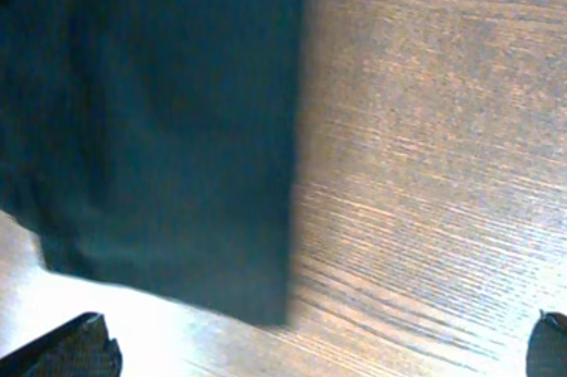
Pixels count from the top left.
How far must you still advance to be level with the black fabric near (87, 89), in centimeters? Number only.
21.5

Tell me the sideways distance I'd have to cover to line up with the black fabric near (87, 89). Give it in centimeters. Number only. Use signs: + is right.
-14.4

